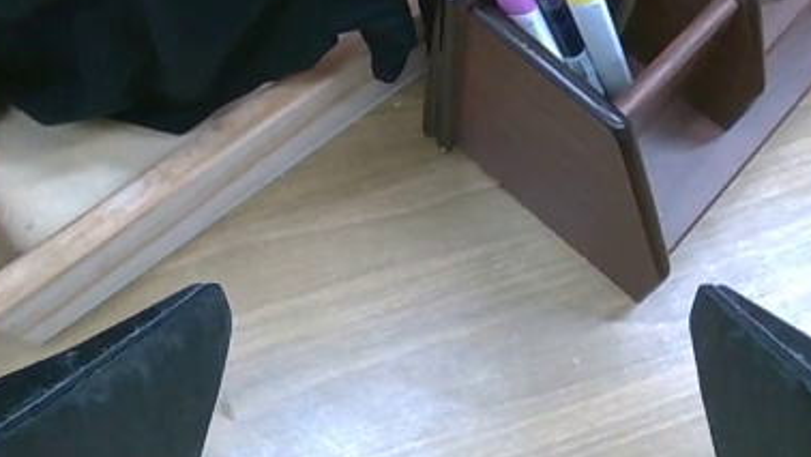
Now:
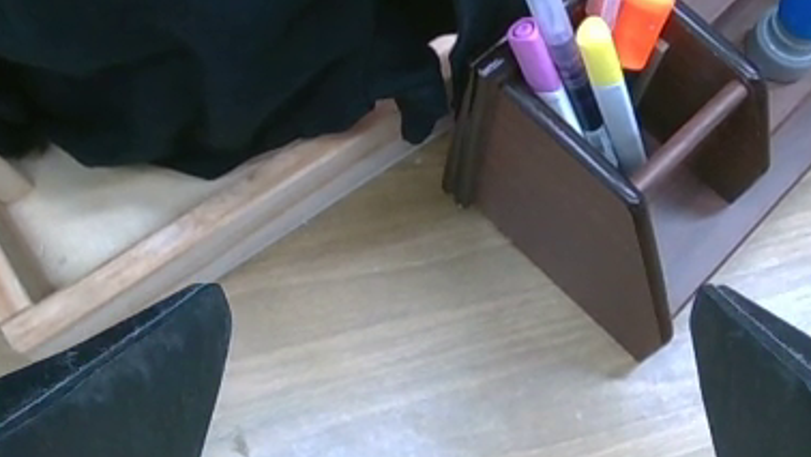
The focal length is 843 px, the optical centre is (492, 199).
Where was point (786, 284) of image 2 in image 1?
[789, 214]
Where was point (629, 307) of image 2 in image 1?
[624, 246]
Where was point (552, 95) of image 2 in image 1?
[526, 17]
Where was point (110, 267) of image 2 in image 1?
[74, 228]
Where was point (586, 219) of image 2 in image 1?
[571, 151]
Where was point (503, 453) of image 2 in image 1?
[498, 403]
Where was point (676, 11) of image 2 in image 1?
out of view
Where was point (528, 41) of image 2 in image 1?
out of view
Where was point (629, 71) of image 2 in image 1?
out of view
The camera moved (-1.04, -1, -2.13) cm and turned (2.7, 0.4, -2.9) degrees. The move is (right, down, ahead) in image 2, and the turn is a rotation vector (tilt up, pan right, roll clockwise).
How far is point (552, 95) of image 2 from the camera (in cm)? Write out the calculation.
Match in image 1: (526, 17)
Lens distortion: small
With the camera's turn undone = (526, 17) rotated by (-2.7, -0.4, 2.9) degrees = (528, 60)
Parallax in y = 60 − 95 = -35 px
Pixels from centre = 60 − 199 = -139 px
Depth = (focal length × move down − pixels from centre × move ahead) / parallax = (843 × (-1) − (-139) × (-2.13)) / (-35) = (-843 − 296.07) / (-35) = -1139.07 / (-35) = 32.5 cm
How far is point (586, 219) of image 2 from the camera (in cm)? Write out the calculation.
Match in image 1: (571, 151)
Lens distortion: small
With the camera's turn undone = (571, 151) rotated by (-2.7, -0.4, 2.9) degrees = (566, 195)
Parallax in y = 195 − 219 = -24 px
Pixels from centre = 195 − 199 = -4 px
Depth = (focal length × move down − pixels from centre × move ahead) / parallax = (843 × (-1) − (-4) × (-2.13)) / (-24) = (-843 − 8.52) / (-24) = -851.52 / (-24) = 35.5 cm
